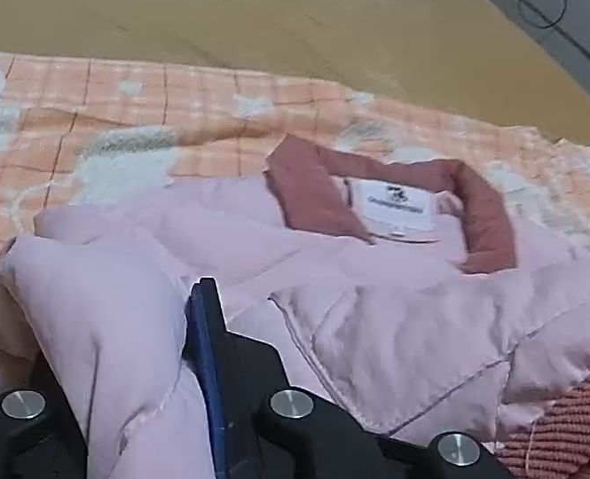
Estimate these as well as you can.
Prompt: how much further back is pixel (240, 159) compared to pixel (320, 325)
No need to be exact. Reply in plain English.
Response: With pixel (320, 325) set to zero depth, pixel (240, 159) sits at 327 millimetres.

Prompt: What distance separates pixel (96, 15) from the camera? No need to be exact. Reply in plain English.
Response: Pixel (96, 15) lies at roughly 606 millimetres from the camera.

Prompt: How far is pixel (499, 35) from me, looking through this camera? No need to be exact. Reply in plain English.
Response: Along the camera's viewing axis, pixel (499, 35) is 1082 millimetres out.

